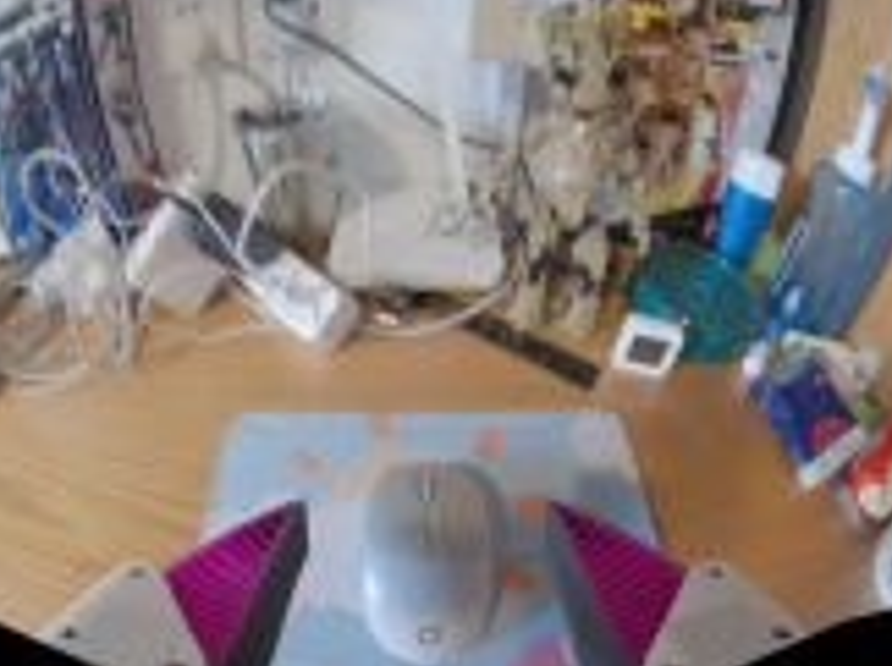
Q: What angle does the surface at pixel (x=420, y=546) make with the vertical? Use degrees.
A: 85 deg
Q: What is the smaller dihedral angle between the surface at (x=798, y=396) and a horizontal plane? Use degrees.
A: 8 deg
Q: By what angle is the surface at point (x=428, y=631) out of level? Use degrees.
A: 47 deg
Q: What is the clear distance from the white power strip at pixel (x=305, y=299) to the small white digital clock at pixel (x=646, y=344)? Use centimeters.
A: 18 cm
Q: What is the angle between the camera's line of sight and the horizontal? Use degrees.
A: 46 deg
